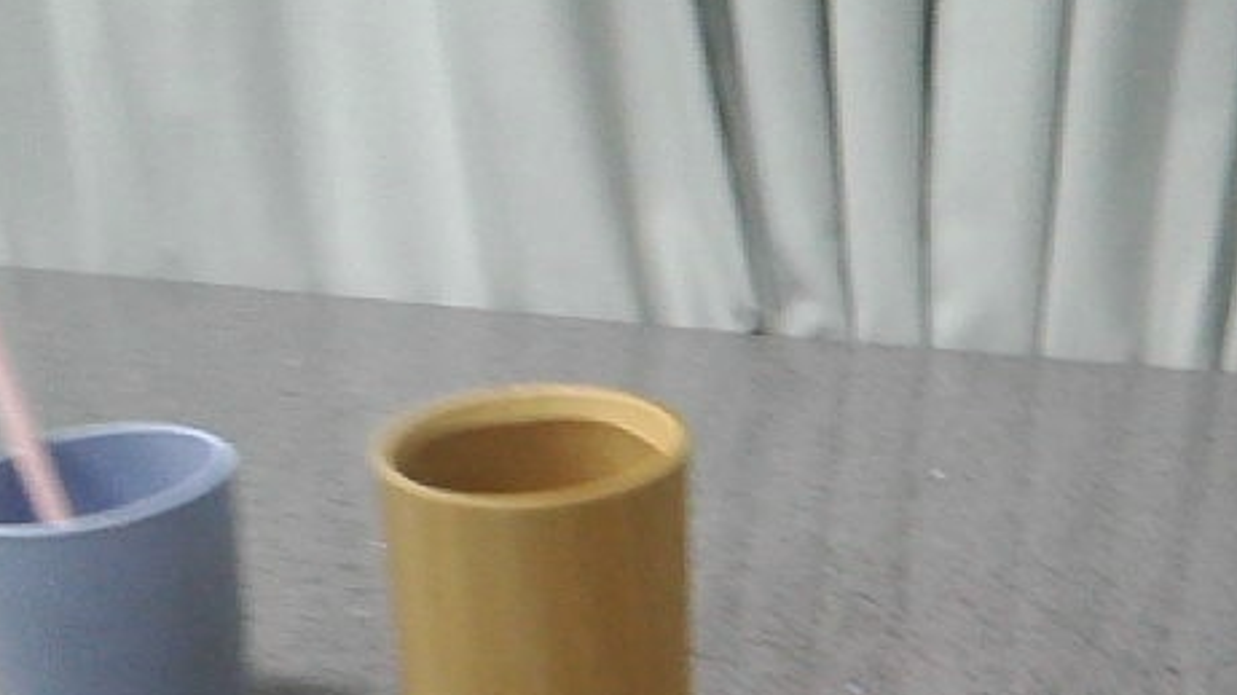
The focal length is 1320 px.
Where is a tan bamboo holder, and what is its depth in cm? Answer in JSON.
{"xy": [535, 500], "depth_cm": 31.3}
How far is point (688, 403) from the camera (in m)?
0.74
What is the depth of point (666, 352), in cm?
82.5
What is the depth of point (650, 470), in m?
0.33
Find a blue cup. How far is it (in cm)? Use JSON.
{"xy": [105, 610], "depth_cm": 36.8}
